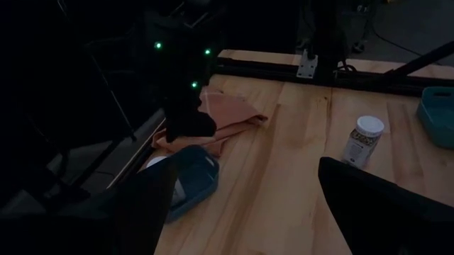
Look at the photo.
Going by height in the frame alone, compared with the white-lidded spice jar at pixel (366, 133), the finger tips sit lower.
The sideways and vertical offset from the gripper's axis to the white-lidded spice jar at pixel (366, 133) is 23.7 centimetres right and 9.1 centimetres down.
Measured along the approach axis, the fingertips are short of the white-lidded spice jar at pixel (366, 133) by 28.8 centimetres.
